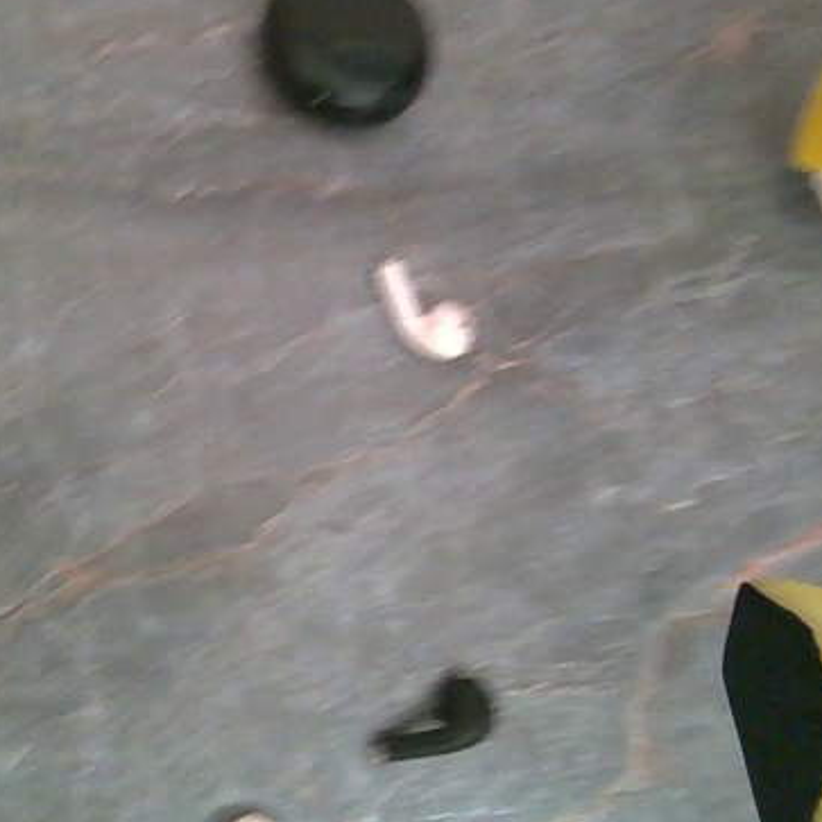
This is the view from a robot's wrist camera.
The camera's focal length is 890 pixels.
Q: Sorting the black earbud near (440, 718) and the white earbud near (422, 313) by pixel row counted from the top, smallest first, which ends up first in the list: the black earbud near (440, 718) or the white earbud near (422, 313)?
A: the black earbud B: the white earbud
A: B
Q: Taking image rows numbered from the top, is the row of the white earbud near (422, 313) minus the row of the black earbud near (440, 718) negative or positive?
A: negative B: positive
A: A
